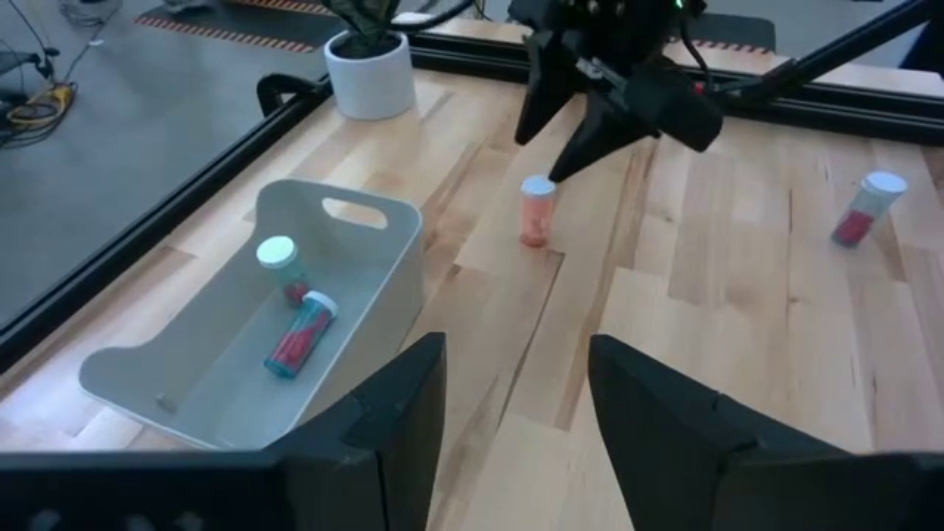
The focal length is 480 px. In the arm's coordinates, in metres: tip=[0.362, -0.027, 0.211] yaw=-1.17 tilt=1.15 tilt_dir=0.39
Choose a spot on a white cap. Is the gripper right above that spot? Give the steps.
White cap: pixel (539, 186)
Where the gripper would land: below the image
Error right in the image ≈ 0.041 m
Error up in the image ≈ 0.254 m
Image right, in the arm's axes = (cos(yaw), sin(yaw)) = (cos(-1.17), sin(-1.17)) = (0.390, -0.921)
Image up, in the arm's axes = (-sin(yaw), cos(yaw)) = (0.921, 0.390)
Move = error right × image right + error up × image up = 0.041 × (0.390, -0.921) + 0.254 × (0.921, 0.390) = (0.250, 0.061) m
Goal = tip + move = (0.362, -0.027) + (0.250, 0.061) = (0.612, 0.034) m
Length of the move = √(0.250² + 0.061²) = 0.257 m
Lined up (within 0.02 m)? 0.257 ≥ 0.02, so no
